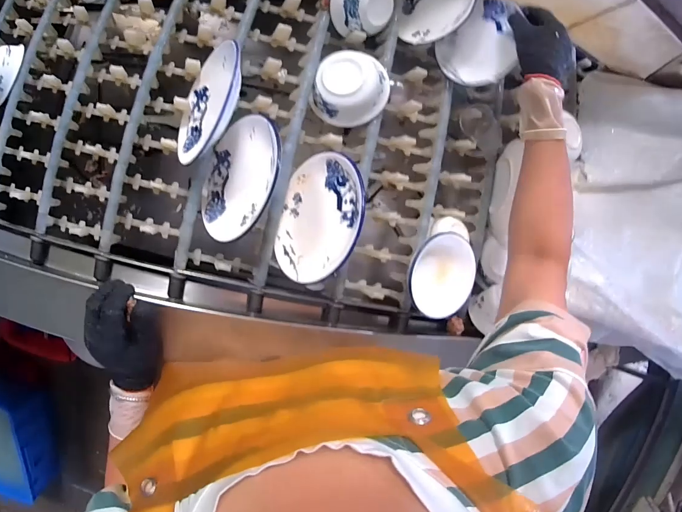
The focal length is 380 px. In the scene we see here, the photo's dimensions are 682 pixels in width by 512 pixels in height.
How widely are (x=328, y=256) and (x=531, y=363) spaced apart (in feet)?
0.798

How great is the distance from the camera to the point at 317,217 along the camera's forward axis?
0.448 meters

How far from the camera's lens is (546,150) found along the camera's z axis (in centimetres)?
36.2

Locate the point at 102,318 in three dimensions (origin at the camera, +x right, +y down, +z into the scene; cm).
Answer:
(-24.1, 7.0, 32.3)

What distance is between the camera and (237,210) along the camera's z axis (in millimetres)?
412

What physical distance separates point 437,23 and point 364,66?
0.477 ft

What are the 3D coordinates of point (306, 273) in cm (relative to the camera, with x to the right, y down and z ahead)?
(-4.0, 2.1, 42.7)

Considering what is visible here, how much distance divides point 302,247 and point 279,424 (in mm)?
255

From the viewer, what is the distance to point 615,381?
5.608 ft

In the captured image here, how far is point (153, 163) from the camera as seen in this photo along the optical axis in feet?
2.586

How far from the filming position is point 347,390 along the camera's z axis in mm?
259

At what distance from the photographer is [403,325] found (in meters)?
0.512

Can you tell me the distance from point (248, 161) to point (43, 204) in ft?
0.921

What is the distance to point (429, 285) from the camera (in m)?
0.475

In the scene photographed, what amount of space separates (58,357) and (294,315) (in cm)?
97.0

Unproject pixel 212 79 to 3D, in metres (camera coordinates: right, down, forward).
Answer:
(-0.161, -0.219, 0.412)

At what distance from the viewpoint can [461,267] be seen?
490 millimetres
